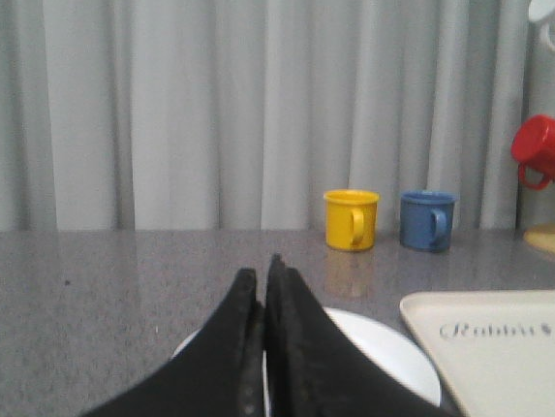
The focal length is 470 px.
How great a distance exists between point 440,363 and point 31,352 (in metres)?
0.318

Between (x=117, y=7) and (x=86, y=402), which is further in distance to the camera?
(x=117, y=7)

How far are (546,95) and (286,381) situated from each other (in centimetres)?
77.0

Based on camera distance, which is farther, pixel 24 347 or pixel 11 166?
pixel 11 166

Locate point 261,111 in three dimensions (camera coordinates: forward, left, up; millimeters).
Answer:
(714, 25, 147)

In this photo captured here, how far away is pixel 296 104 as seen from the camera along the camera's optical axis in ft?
2.313

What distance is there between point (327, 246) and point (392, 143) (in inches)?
7.66

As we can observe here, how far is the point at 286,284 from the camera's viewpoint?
0.109m

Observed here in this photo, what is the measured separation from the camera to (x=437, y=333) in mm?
417

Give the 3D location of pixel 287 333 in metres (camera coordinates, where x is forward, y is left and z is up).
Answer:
(0.088, -0.002, -0.023)

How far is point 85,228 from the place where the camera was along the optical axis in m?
0.735

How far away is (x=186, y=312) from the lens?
456 mm

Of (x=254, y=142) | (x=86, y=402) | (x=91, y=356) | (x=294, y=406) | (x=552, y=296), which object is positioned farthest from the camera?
(x=254, y=142)

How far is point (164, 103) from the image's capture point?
2.280ft

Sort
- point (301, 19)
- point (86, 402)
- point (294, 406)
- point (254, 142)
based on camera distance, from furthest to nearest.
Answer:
1. point (254, 142)
2. point (301, 19)
3. point (86, 402)
4. point (294, 406)

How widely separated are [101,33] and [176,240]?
0.318 m

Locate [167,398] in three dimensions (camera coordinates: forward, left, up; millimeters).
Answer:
(64, 15, -25)

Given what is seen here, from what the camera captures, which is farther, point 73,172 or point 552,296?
point 73,172

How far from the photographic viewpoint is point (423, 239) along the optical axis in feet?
2.095

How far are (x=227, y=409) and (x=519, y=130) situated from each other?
69.4 cm

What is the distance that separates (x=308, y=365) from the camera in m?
0.075

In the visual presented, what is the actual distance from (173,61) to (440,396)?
55.9 centimetres

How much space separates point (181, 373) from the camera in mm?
72
